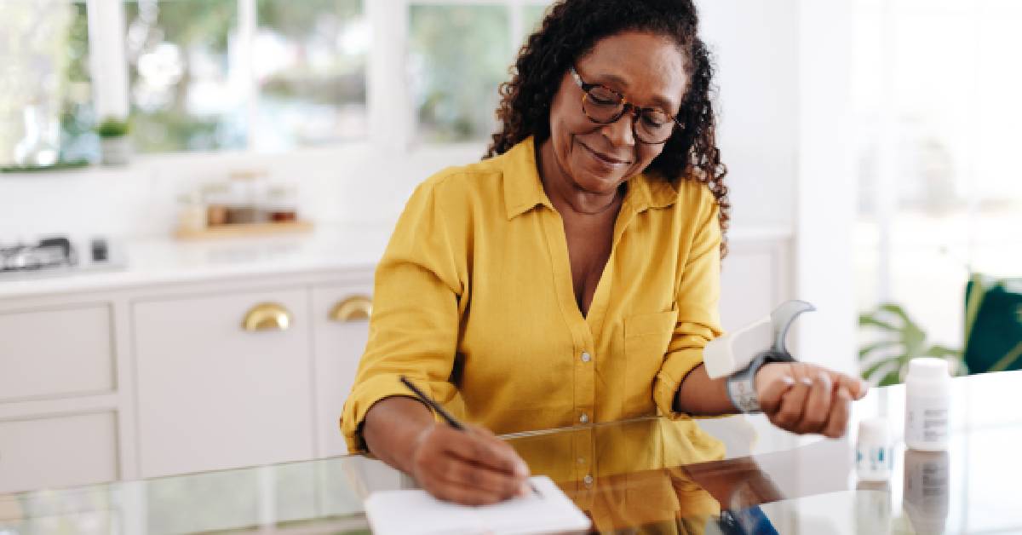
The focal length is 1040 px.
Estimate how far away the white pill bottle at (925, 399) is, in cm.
148.1
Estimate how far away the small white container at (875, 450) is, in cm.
136.9
